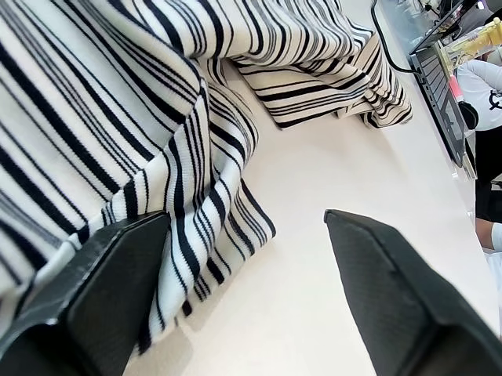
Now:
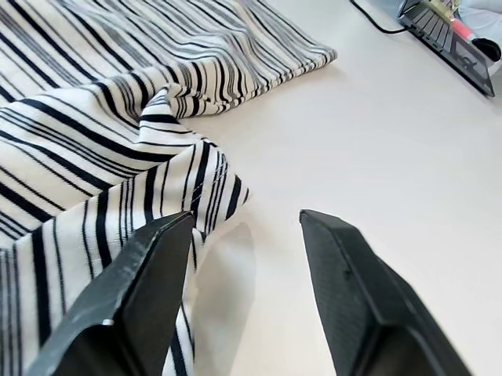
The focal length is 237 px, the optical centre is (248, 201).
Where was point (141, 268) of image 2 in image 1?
on the gripper
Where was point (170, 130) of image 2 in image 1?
moved
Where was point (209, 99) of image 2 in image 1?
moved
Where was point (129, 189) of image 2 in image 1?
moved
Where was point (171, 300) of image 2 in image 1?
on the gripper
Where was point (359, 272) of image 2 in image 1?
on the gripper
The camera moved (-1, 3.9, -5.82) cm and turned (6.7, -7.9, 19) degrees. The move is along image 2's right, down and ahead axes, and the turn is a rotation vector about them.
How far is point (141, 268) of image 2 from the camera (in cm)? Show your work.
Same point in image 1: it moves with the camera, so can't triangulate
Depth ≈ 6.0 cm
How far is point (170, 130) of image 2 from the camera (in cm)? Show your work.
Same point in image 1: it moved, so can't triangulate
Depth ≈ 13.3 cm
